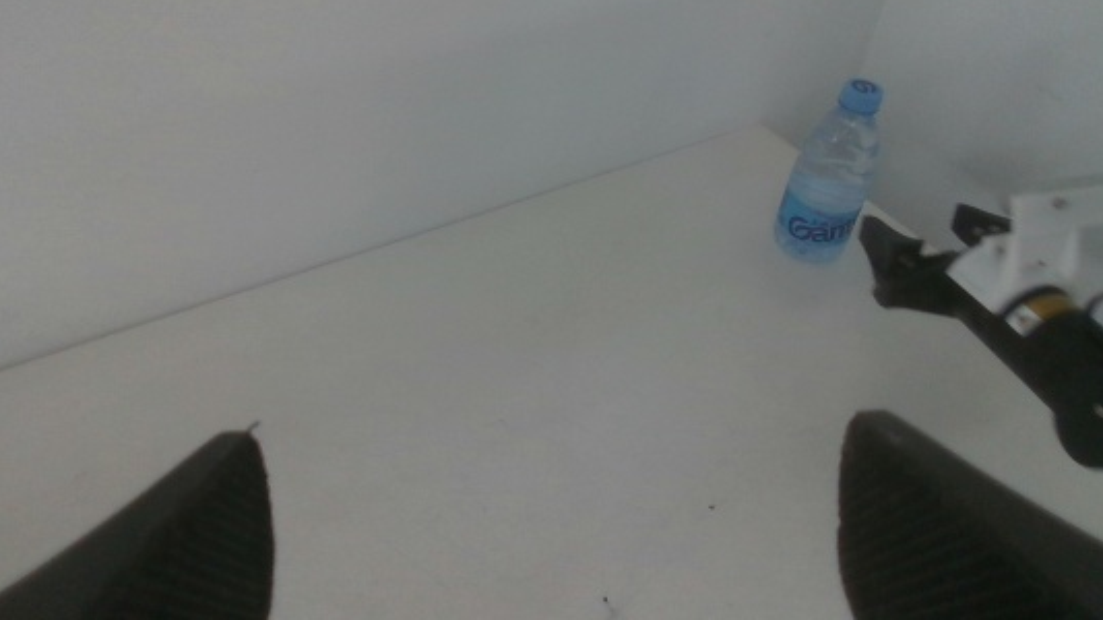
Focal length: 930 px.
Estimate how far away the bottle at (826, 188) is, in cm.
81.2
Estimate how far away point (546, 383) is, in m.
0.69
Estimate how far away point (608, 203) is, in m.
0.86
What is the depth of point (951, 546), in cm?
9.2
